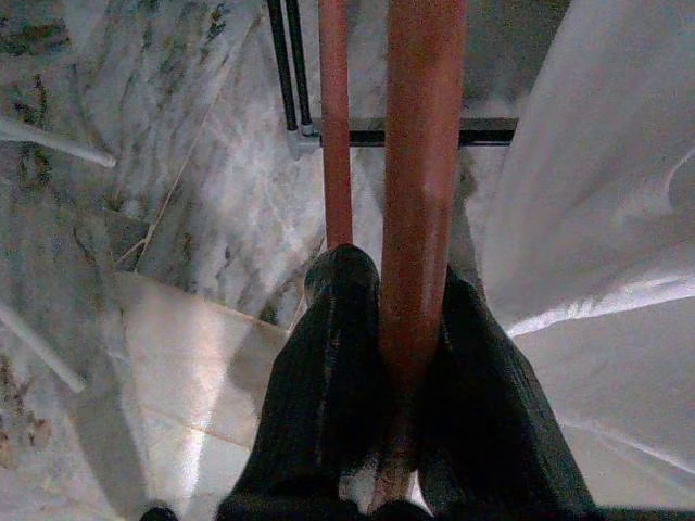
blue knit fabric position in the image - no blue knit fabric in view
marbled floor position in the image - (163,163)
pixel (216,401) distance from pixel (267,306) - 17.3cm
